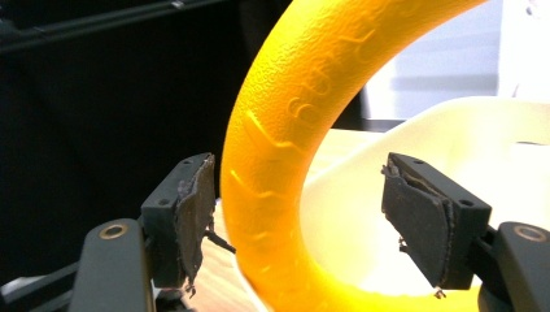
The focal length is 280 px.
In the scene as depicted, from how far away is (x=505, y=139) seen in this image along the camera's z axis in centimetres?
24.5

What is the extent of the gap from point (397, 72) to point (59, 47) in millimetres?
1535

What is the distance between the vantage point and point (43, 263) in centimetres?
86.6

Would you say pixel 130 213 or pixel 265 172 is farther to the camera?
pixel 130 213

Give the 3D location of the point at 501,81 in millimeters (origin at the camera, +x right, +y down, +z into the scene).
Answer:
(1098, -360, 1353)

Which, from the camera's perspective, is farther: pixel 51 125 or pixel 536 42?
pixel 536 42

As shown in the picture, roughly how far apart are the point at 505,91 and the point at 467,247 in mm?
1784

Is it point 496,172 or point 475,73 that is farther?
point 475,73

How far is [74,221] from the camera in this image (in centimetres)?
90.7

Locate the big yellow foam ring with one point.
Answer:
(286, 169)

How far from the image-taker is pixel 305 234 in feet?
0.713

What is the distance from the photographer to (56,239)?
88.1 cm

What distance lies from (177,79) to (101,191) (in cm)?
48.1

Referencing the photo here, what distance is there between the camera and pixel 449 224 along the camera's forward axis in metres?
0.073

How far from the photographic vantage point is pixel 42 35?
74.6 cm

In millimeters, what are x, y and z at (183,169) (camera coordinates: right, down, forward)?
(-30, 5, 92)

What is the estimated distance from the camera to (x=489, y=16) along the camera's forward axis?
1.241 meters

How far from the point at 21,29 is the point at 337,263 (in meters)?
0.966
